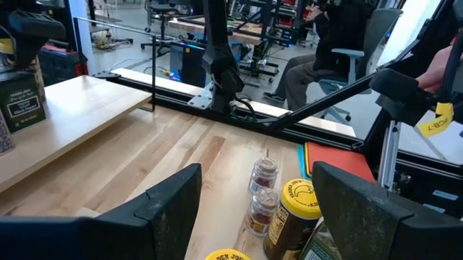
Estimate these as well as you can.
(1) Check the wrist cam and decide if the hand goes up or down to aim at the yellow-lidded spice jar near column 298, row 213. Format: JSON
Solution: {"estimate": "down"}
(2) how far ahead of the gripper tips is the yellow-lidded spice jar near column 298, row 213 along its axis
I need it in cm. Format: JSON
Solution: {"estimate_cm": 10.4}
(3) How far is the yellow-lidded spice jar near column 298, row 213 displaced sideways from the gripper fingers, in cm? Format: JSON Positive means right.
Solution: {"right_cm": 5.8}
